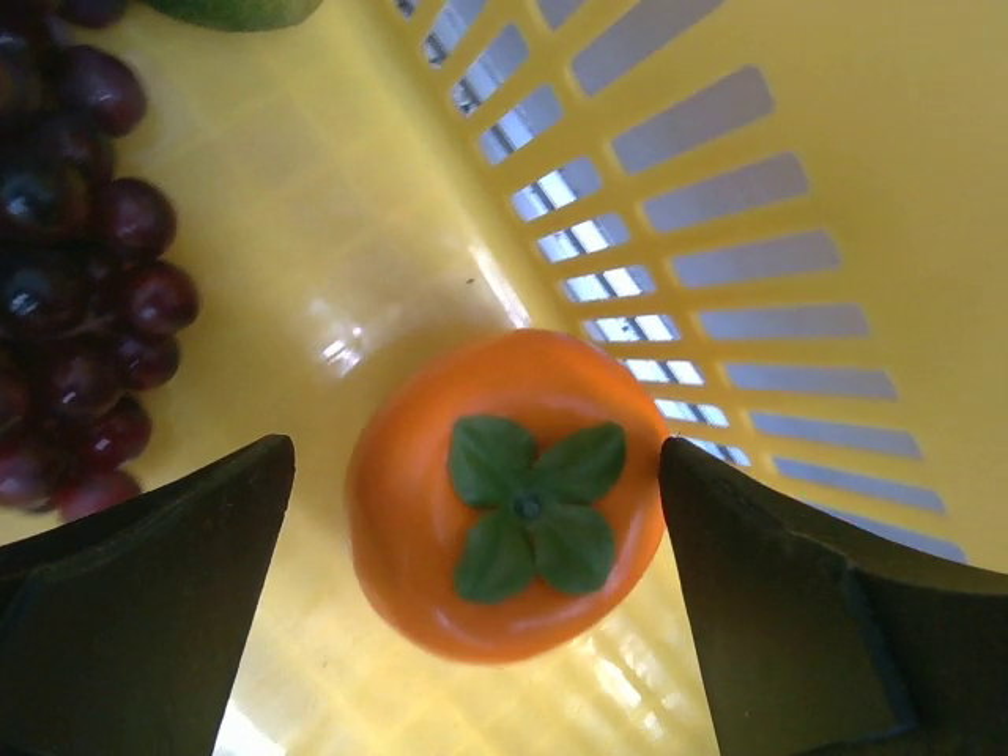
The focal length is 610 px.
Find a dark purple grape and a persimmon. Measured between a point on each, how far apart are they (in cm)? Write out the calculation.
Dark purple grape: at (96, 82), depth ≈ 13.5 cm
Persimmon: at (506, 507), depth ≈ 13.4 cm
Offset across the image ≈ 13.1 cm
Depth offset = 13.5 - 13.4 = 0.1 cm
Total distance = √(offset across the image² + depth offset²) = √(13.1² + 0.1²) = 13.1 cm
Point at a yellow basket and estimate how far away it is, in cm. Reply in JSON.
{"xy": [744, 192], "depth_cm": 11.3}
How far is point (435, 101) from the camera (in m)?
0.170
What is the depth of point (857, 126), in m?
0.090
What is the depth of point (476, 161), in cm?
17.4
